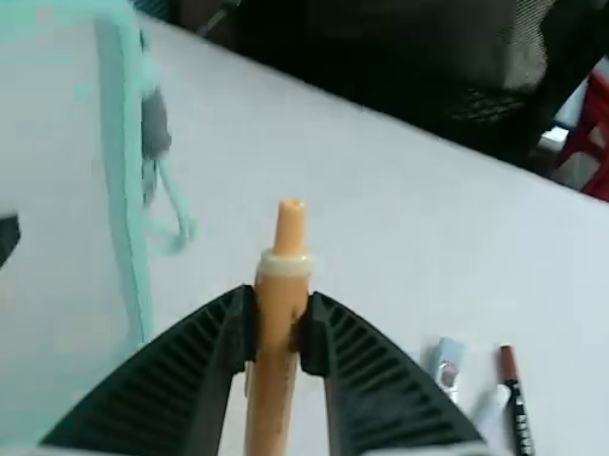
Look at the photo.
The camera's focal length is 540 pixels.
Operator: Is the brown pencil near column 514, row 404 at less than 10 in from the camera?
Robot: no
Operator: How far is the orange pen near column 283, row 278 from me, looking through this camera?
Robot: 13.3 cm
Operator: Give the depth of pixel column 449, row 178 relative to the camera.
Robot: 47.5 cm
